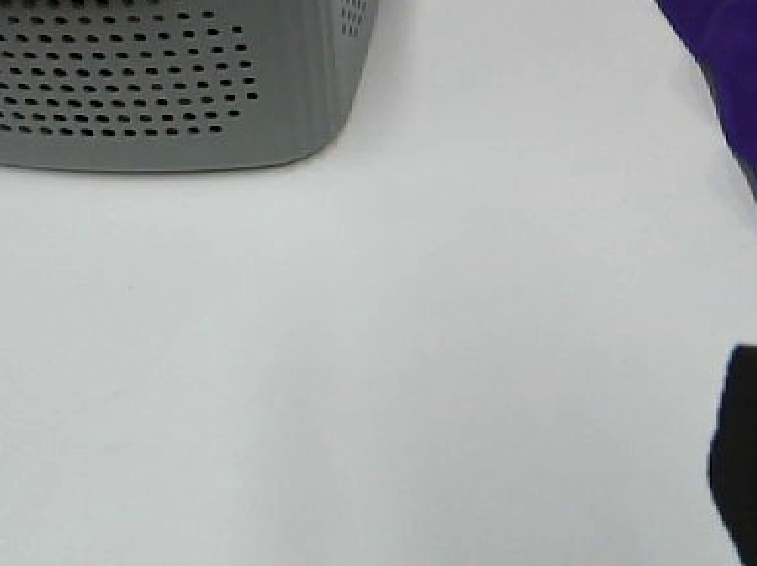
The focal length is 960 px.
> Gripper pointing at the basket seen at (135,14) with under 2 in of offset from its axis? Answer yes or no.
no
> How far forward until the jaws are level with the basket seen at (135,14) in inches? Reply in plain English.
Around 11.6 in forward.
